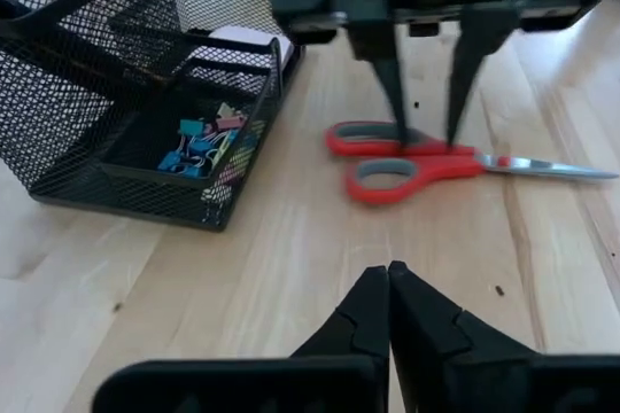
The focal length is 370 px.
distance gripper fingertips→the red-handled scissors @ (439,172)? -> ~0.142 meters.
